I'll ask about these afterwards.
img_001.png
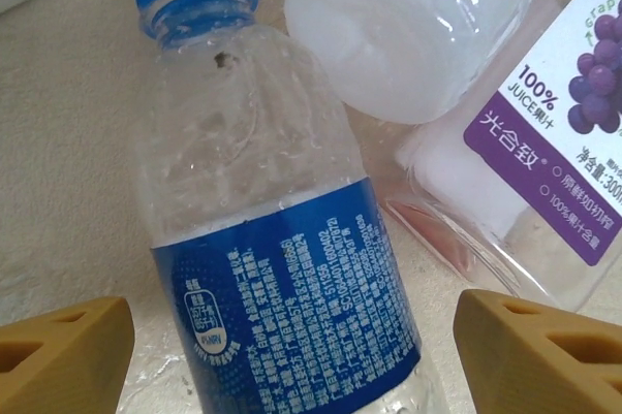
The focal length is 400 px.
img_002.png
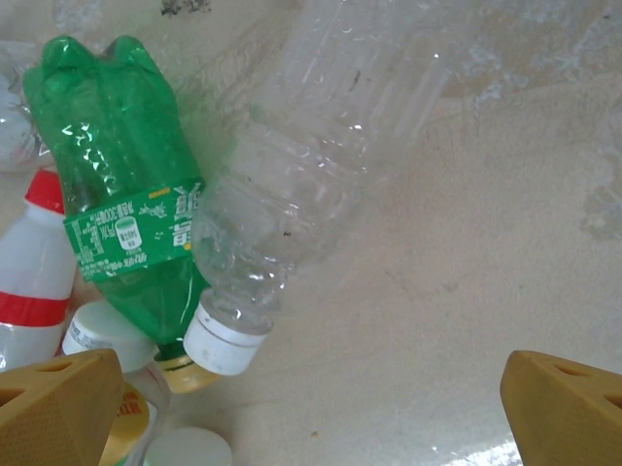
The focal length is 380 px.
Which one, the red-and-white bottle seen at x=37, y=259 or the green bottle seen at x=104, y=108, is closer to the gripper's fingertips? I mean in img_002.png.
green bottle
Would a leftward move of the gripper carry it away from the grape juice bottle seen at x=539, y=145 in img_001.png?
yes
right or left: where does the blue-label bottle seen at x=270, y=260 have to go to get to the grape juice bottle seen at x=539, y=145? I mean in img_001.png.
right
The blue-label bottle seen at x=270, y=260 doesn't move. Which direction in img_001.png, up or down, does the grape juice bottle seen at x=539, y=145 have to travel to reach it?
down
